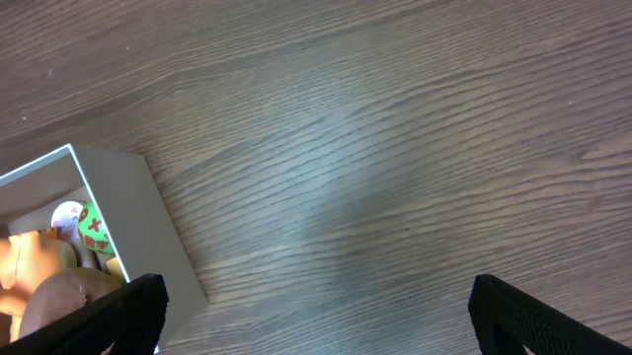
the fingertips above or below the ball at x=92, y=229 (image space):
below
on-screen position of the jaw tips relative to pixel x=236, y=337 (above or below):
above
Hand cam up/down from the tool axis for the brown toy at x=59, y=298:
down
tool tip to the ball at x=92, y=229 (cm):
28.8
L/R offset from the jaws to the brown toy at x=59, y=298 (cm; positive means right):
-19.9
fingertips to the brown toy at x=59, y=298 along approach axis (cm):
11.3
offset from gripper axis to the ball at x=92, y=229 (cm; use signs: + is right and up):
[-20.7, -9.7]
